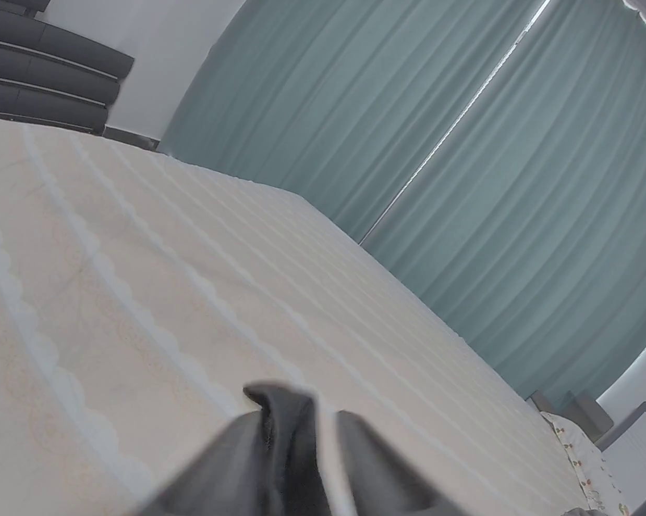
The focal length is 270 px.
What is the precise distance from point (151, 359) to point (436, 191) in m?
1.366

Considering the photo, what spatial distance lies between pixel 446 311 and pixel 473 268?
0.256 meters

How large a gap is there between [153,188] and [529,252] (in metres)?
1.501

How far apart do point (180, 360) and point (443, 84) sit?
1.578 m

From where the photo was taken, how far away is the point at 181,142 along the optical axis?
1704 millimetres

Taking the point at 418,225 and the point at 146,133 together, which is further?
the point at 146,133

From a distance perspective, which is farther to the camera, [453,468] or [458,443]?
[458,443]

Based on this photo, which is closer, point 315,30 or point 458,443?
point 458,443

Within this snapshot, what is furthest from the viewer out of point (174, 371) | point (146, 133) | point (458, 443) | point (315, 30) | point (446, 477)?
point (146, 133)

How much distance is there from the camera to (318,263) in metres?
0.547

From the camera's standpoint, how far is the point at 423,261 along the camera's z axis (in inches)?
52.10

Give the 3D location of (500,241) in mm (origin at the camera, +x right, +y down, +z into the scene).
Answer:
(866, -92, 1200)

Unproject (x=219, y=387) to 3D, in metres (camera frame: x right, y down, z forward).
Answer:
(-0.071, 0.089, 0.165)

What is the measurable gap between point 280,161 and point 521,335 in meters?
1.610

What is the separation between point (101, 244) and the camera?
19.0 centimetres

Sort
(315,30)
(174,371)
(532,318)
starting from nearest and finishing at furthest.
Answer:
(174,371) < (532,318) < (315,30)

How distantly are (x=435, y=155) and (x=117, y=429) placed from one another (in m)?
1.458

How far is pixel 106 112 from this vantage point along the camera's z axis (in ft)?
4.259

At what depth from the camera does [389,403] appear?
0.941ft

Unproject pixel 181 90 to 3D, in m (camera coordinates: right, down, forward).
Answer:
(-0.980, -1.220, 1.613)

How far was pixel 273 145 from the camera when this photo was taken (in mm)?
1500

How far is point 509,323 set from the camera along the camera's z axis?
121.2 centimetres

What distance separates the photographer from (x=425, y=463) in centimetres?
23.0
